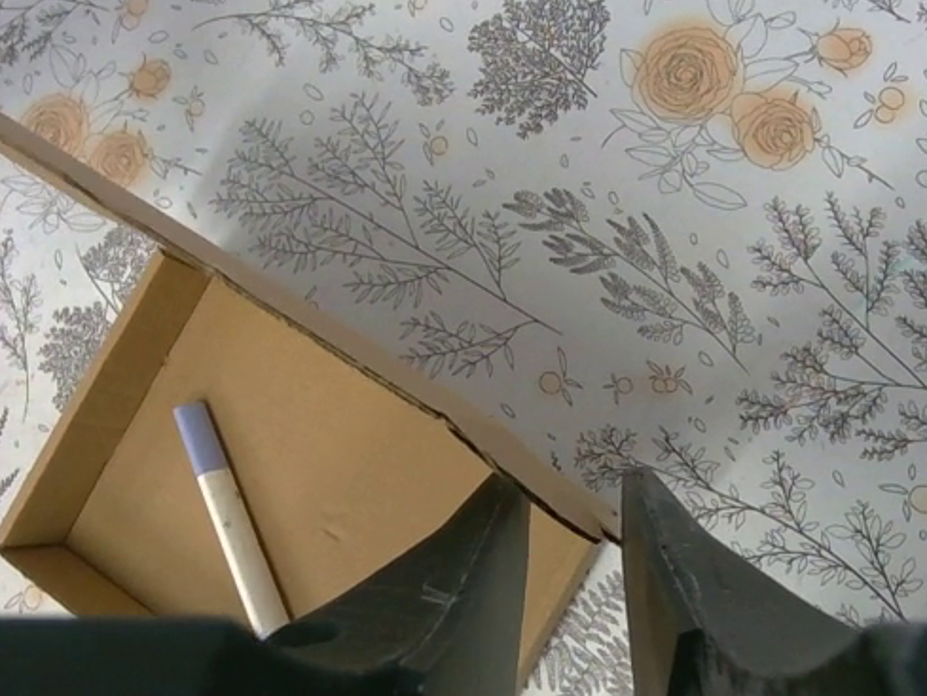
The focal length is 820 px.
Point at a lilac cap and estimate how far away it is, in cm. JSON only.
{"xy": [194, 420], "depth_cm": 32.6}
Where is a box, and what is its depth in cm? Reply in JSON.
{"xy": [383, 452], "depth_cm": 31.4}
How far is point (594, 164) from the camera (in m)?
0.312
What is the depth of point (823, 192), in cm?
29.2
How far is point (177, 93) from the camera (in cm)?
35.9
